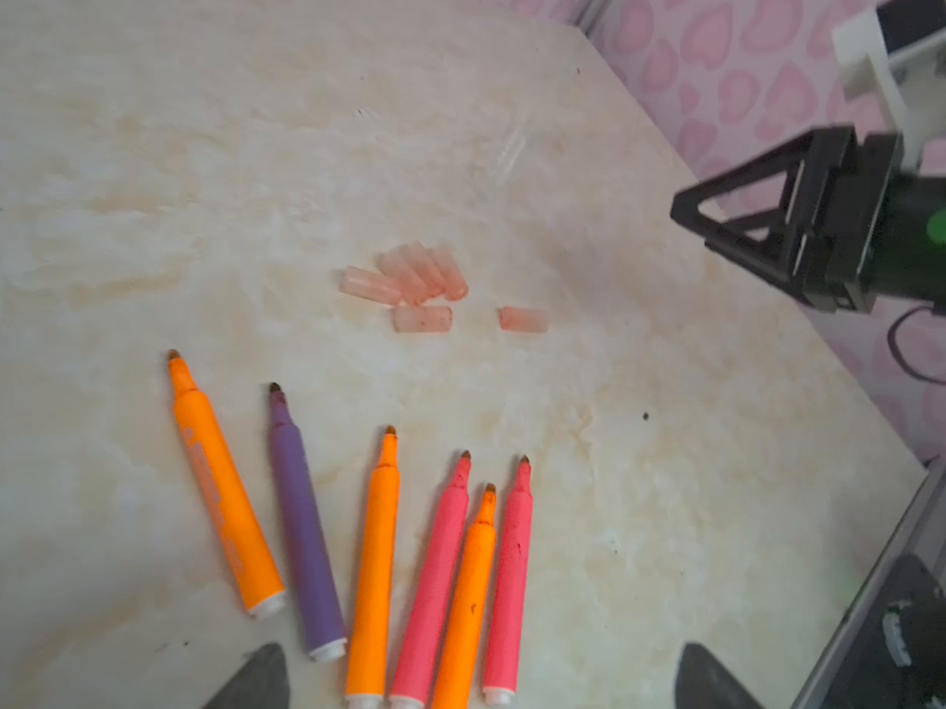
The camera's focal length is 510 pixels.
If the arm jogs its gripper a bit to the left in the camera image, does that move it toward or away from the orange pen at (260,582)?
toward

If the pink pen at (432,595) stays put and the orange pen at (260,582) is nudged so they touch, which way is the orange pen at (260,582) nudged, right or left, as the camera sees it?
right

